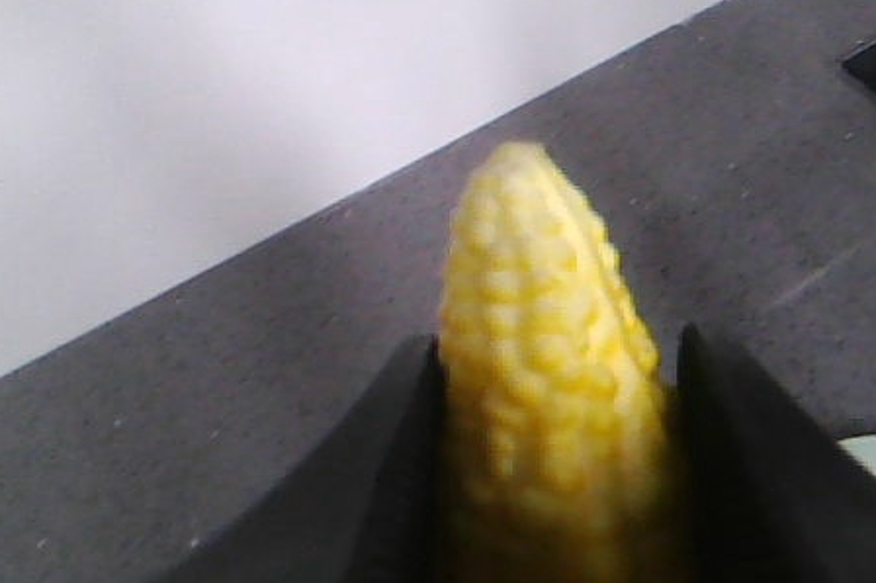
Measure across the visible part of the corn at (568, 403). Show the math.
Actual size ≈ 2.3 cm
Edges: (446, 403), (671, 403)
Size in the image = 671 - 446 = 225 px
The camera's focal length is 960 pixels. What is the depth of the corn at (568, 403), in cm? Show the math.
Depth = focal length · actual size / size in the image = 960 · 2.3 / 225 = 9.8 cm
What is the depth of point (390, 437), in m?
0.089
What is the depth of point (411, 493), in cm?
8.7
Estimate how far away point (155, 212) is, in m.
0.555
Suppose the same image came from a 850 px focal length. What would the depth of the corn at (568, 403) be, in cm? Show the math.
Depth = focal length · actual size / size in the image = 850 · 2.3 / 225 = 8.7 cm
